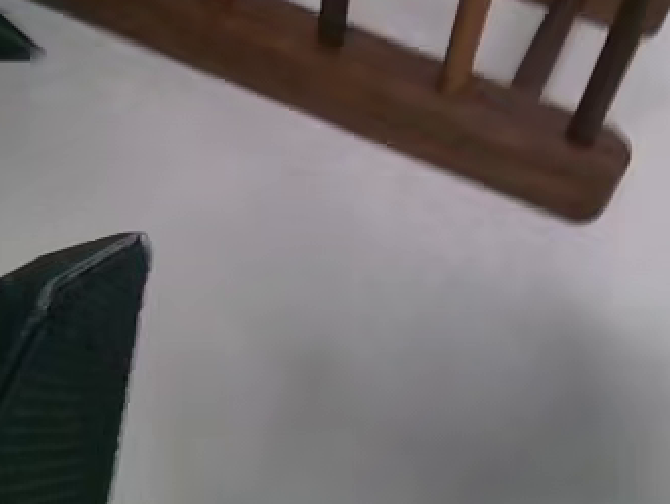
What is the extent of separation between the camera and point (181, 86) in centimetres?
22.7

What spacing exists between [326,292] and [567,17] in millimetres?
136

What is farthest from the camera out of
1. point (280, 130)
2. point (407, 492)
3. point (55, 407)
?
point (280, 130)

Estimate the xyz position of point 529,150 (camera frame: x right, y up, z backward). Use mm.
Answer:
(49, 26, -201)

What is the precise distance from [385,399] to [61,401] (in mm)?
98

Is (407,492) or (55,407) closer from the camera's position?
(55,407)

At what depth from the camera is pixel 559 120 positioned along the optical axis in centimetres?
20.6

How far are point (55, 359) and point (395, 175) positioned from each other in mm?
147

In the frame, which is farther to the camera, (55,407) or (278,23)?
(278,23)

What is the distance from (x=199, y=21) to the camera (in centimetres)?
22.3

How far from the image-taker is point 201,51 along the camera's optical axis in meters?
0.228

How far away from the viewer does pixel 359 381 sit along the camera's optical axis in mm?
167

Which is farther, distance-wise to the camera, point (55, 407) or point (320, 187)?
point (320, 187)

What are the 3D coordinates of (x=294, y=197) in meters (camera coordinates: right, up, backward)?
(-0.010, 0.014, -0.202)

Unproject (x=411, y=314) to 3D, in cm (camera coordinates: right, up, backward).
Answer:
(1.7, -1.4, -18.0)

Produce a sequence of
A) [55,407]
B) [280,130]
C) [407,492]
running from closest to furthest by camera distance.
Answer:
[55,407]
[407,492]
[280,130]

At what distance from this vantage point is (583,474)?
15.3 centimetres

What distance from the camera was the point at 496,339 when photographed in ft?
0.580

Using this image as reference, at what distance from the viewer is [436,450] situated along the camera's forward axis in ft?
0.518

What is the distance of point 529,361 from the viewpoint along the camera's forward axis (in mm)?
172

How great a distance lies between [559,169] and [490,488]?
3.33 inches
